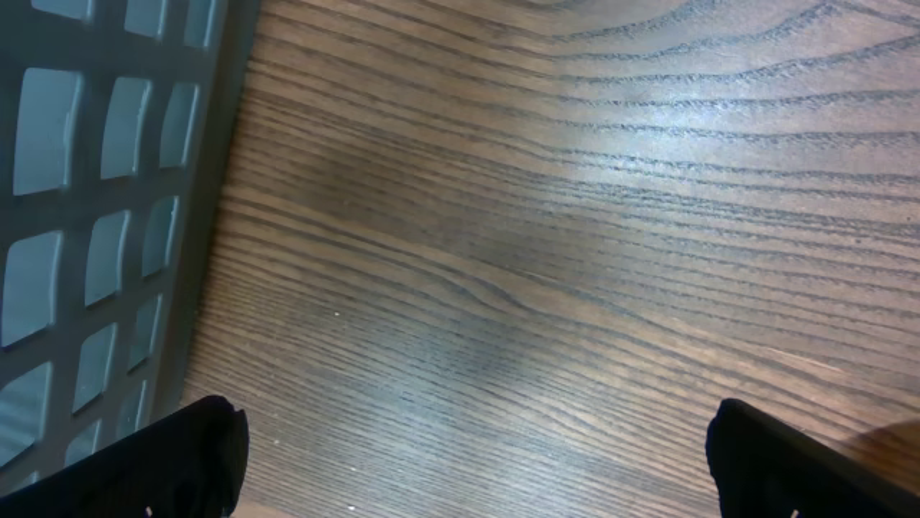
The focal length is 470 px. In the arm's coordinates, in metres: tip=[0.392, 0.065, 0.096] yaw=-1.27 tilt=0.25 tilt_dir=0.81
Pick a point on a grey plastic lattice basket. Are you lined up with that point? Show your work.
Grey plastic lattice basket: at (122, 66)
Going straight down, the gripper lands at: (489, 282)
Gap right in the image ≈ -0.082 m
Gap up in the image ≈ 0.073 m
Image right, in the arm's axes = (cos(yaw), sin(yaw)) = (cos(-1.27), sin(-1.27)) = (0.296, -0.955)
Image up, in the arm's axes = (-sin(yaw), cos(yaw)) = (0.955, 0.296)
Move = gap right * image right + gap up * image up = -0.082 * (0.296, -0.955) + 0.073 * (0.955, 0.296) = (0.045, 0.100) m
New position = tip + move = (0.392, 0.065) + (0.045, 0.100) = (0.437, 0.165) m
Length of the move = sqrt(0.045^2 + 0.100^2) = 0.110 m
Lined up (within 0.02 m)? 0.110 >= 0.02, so no
